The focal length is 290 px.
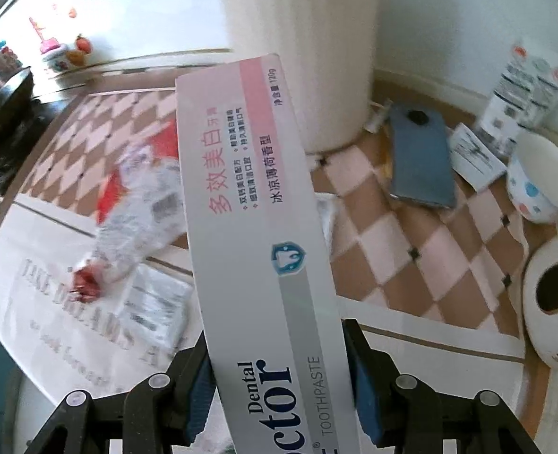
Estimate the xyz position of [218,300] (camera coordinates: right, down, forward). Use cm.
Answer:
(-2.0, 2.4, 9.5)

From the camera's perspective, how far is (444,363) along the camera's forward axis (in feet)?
0.700

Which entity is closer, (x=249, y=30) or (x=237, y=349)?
(x=237, y=349)

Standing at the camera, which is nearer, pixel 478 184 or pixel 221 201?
pixel 221 201

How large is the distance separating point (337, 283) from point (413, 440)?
0.217 m

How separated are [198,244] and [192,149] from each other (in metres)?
0.036

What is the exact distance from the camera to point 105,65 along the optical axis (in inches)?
19.88

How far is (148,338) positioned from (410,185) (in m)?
0.318

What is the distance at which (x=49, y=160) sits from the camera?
434mm

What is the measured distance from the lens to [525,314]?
212 millimetres

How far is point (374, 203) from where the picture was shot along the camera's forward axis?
0.988 ft

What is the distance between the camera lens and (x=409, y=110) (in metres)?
0.345

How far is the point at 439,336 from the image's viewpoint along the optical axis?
22.7cm

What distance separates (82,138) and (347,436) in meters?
0.581

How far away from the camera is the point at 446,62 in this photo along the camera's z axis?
29.7 centimetres

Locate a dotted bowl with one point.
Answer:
(544, 185)

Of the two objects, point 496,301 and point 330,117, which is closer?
point 496,301

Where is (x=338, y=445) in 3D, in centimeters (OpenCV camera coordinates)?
(2.1, 7.6, 8.0)

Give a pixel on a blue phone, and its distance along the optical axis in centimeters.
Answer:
[421,157], 30.9 centimeters
